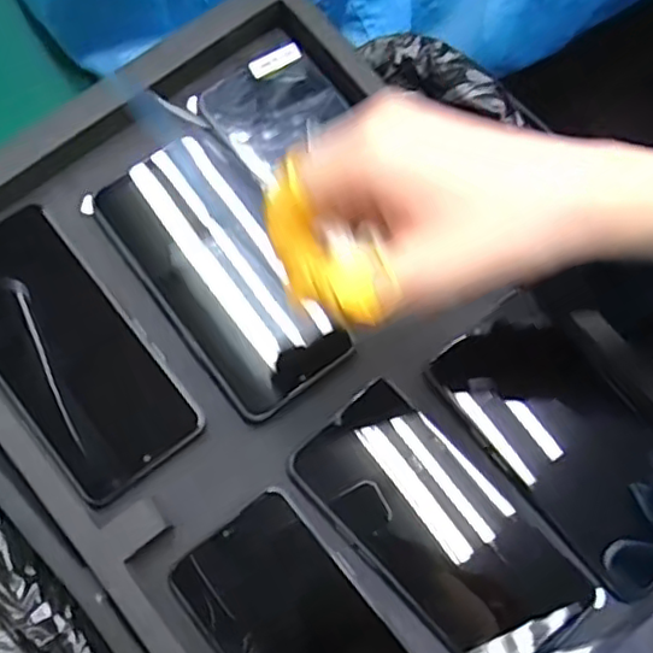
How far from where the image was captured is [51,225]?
0.42 m

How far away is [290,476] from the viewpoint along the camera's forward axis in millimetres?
398

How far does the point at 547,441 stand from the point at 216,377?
40.7cm

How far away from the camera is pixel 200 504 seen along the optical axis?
1.282 feet

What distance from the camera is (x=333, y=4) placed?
503mm

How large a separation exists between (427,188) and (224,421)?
0.679ft

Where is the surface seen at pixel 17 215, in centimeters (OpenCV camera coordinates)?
(-17.7, -6.3, 42.0)

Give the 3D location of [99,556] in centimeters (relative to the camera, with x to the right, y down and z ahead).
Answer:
(-11.2, 11.4, 35.8)

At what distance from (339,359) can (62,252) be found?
16.9cm

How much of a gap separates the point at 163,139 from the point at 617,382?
0.30m

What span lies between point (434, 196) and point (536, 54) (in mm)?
451

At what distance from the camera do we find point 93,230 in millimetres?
425

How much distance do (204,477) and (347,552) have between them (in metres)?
0.09

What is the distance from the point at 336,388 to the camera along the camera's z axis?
409 millimetres

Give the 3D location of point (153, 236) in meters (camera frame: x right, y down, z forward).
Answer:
(-0.101, -0.052, 0.429)

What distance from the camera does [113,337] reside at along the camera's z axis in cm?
40.4

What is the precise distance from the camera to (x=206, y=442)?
0.40 meters

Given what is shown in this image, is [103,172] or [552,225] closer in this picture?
[552,225]

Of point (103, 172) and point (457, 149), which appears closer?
point (457, 149)

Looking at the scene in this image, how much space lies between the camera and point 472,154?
9.90 inches
